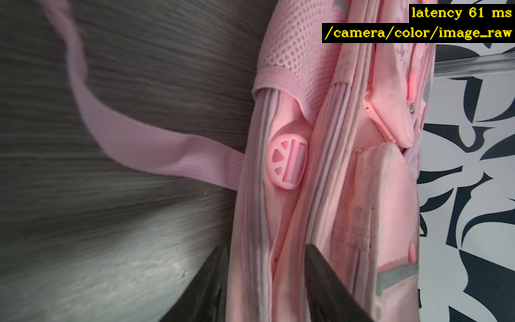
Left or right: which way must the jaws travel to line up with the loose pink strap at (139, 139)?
left

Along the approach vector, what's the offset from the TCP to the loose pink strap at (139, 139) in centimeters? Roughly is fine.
2 cm

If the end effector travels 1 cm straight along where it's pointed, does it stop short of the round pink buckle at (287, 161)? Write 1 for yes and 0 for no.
1

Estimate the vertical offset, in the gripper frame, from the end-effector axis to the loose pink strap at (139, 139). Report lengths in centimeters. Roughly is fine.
up: 5 cm

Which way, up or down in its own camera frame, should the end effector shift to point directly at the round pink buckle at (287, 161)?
up

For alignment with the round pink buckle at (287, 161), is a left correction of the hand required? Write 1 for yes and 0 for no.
0

